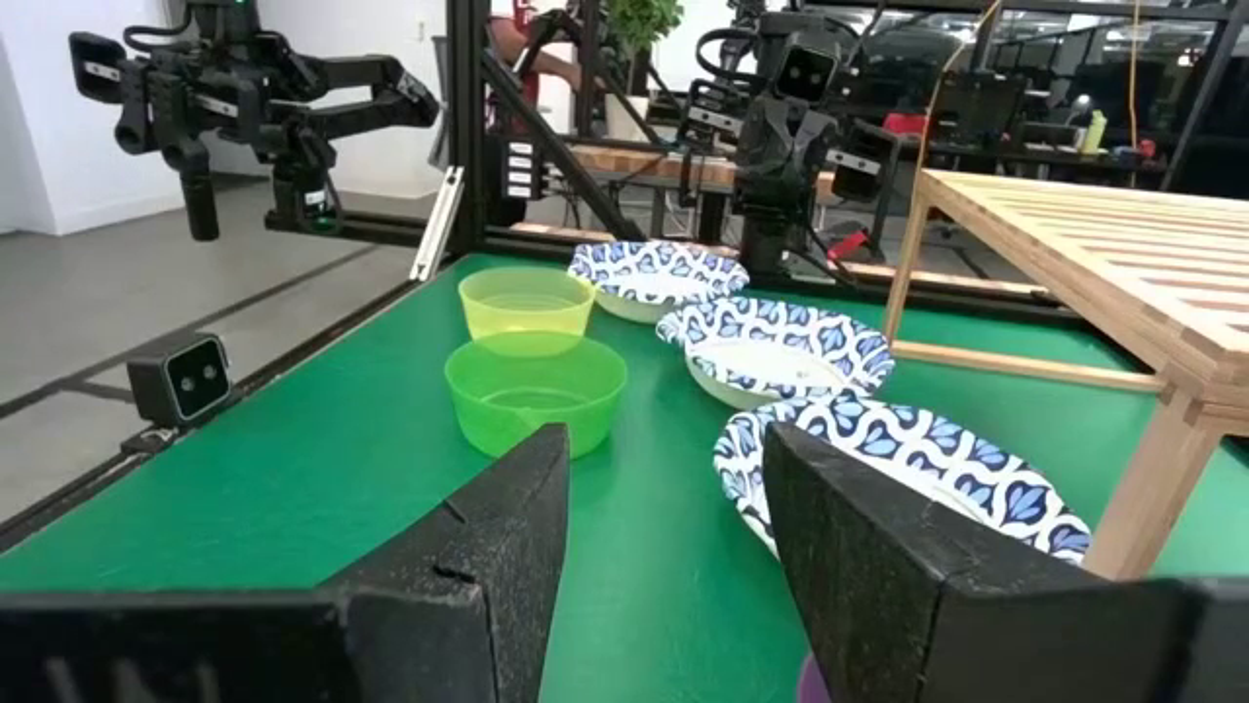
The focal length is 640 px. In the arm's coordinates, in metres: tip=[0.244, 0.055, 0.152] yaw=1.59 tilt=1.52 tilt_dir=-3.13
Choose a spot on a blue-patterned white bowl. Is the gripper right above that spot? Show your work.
Blue-patterned white bowl: at (908, 442)
Where the gripper would land: below the image
Error right in the image ≈ 0.177 m
Error up in the image ≈ 0.245 m
Image right, in the arm's axes = (cos(yaw), sin(yaw)) = (cos(1.59), sin(1.59)) = (-0.019, 1.000)
Image up, in the arm's axes = (-sin(yaw), cos(yaw)) = (-1.000, -0.019)
Move = error right · image right + error up · image up = 0.177 · (-0.019, 1.000) + 0.245 · (-1.000, -0.019) = (-0.248, 0.172) m
Goal = tip + move = (0.244, 0.055) + (-0.248, 0.172) = (-0.004, 0.227) m
Distance to move = √((-0.248)² + 0.172²) = 0.302 m
Lined up (within 0.02 m)? 0.302 ≥ 0.02, so no
